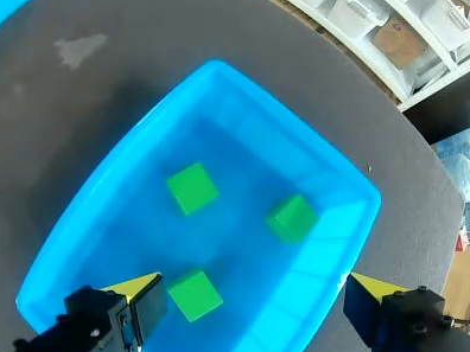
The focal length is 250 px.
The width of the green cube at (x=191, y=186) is 1 in.
